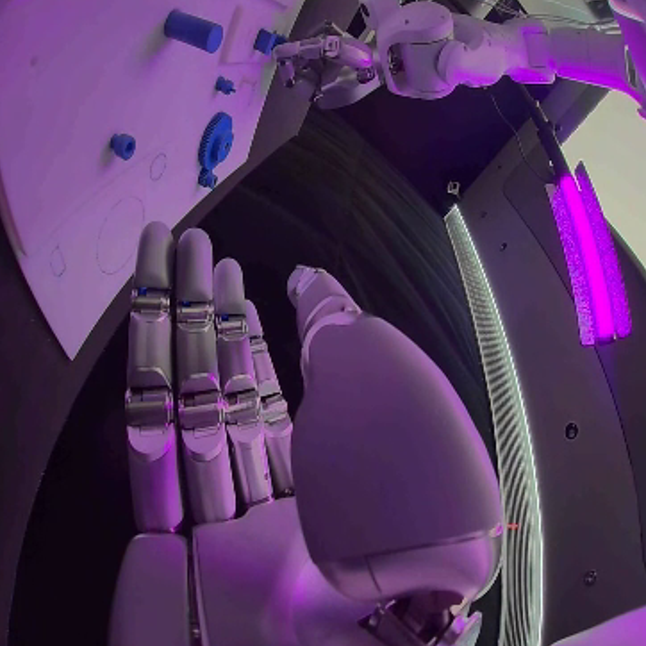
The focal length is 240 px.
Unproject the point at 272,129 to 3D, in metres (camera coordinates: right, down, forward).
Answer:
(-0.109, -0.348, 0.470)

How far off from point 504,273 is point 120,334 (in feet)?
8.289

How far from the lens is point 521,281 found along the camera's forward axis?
1622mm

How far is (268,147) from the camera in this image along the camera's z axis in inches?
20.20

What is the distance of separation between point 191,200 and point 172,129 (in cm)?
12.3

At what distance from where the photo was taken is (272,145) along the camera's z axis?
1.741ft

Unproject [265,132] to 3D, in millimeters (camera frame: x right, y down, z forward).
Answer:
(-116, -320, 439)

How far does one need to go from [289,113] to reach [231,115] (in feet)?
1.072

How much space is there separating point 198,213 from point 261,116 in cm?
18.4

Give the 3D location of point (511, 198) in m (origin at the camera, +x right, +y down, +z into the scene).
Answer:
(1.904, -1.056, 1.917)

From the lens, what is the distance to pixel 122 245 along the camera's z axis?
0.585 ft

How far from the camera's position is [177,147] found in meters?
0.195

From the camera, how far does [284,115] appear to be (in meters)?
0.493

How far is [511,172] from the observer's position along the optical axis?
1958 millimetres

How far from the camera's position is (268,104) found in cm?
37.1

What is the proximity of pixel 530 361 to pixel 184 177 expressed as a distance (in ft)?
6.719

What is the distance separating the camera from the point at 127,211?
0.545 ft
